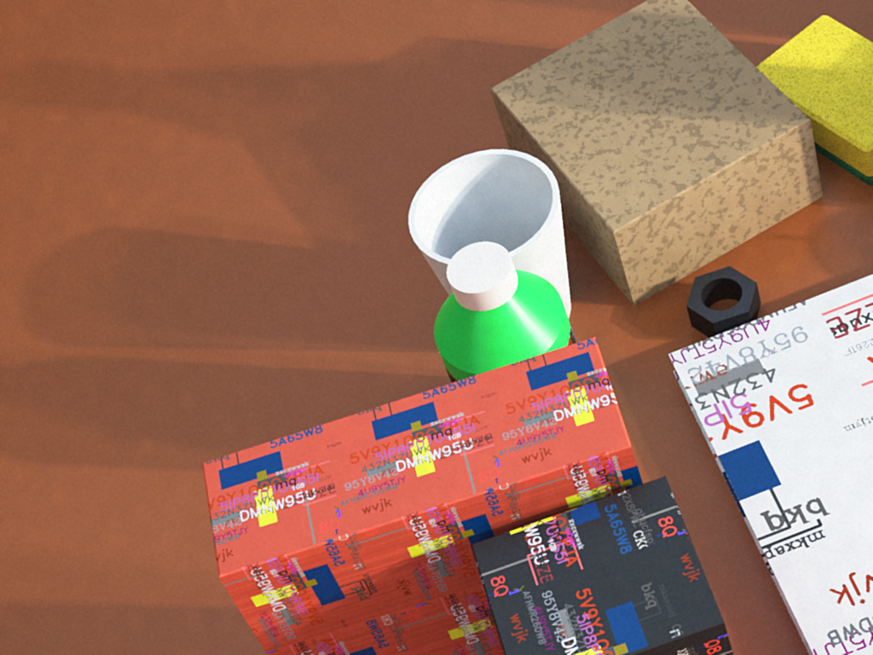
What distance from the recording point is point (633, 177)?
102.3 centimetres

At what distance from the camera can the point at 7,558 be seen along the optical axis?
105.0 centimetres

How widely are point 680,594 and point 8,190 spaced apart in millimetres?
646

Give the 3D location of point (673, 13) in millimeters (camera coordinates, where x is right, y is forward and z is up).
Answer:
(128, 1090, 169)

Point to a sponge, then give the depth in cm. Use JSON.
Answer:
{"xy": [830, 90], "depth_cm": 106.8}

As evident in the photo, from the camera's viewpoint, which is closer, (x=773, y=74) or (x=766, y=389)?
(x=766, y=389)

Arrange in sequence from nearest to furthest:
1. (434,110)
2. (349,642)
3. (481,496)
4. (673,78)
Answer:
1. (481,496)
2. (349,642)
3. (673,78)
4. (434,110)

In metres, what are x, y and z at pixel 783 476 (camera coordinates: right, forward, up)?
(0.162, 0.944, -0.069)

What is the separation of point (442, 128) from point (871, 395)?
32.5cm

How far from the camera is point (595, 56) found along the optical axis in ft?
3.56

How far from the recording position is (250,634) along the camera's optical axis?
3.222ft

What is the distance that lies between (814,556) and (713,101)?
0.26 m

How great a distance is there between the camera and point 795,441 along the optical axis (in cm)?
95.4

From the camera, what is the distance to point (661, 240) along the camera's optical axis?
3.361 ft

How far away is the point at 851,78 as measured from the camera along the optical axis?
1070mm

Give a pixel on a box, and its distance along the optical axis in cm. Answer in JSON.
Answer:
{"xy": [661, 143], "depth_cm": 103.3}

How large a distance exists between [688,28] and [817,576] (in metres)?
0.32

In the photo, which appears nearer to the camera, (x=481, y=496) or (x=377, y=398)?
(x=481, y=496)

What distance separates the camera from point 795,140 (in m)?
1.02
